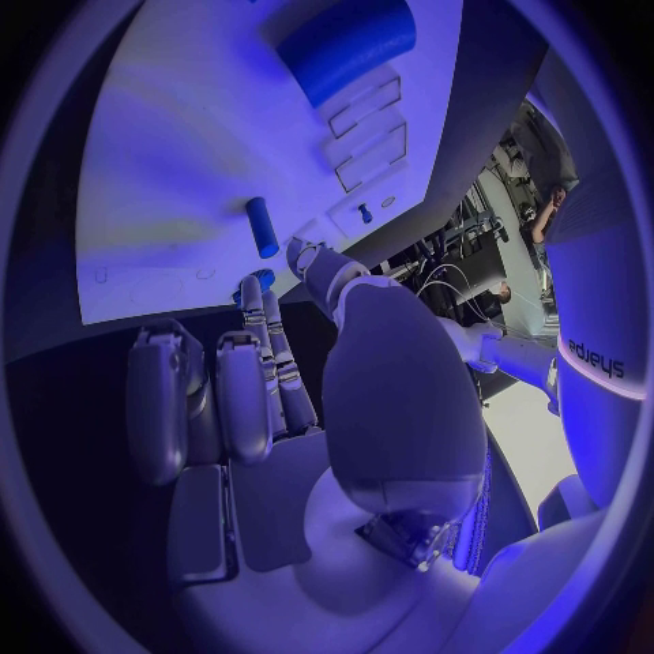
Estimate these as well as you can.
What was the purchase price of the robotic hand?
The price of the robotic hand cannot be determined from this photo.
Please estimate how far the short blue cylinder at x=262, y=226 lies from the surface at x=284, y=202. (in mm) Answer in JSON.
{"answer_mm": 55}
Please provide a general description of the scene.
A grey robotic hand with jointed fingers reaches towards a pale surface that holds several blue objects and is marked with outlined shapes. The scene is bathed in blue-violet light and viewed through a wide, circular lens. At the right, part of a robot's body bears lettering that appears upside down, and a cluttered area is visible in the background.
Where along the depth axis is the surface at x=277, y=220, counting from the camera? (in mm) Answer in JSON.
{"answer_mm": 183}
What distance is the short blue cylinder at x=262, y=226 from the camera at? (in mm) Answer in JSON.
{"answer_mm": 125}
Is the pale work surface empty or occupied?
The pale work surface is occupied, as several blue objects are on it.
